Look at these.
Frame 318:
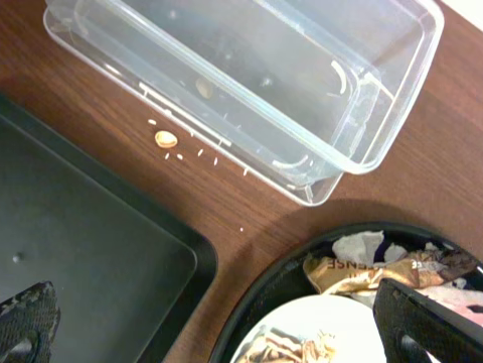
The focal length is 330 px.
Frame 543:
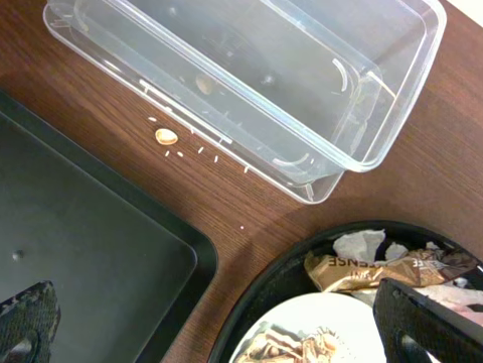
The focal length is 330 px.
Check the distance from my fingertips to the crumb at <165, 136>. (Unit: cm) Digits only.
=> 23.2
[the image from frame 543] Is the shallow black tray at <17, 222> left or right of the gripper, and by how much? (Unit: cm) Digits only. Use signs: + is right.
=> -16.4
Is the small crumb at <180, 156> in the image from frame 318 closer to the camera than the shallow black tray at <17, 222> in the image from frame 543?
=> no
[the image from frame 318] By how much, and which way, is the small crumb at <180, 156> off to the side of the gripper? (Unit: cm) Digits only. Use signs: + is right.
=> -3.7
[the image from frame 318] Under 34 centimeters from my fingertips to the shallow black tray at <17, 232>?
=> yes
